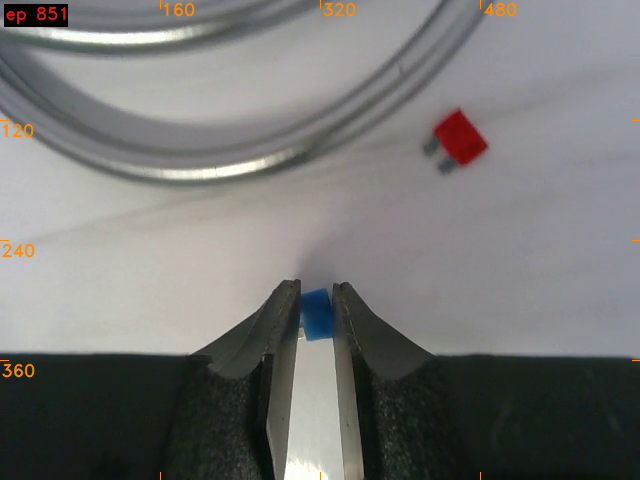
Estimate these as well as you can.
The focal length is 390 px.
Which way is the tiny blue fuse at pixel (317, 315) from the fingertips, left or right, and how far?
right by 0.4 centimeters
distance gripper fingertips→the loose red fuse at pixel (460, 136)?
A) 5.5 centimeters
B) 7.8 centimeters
B
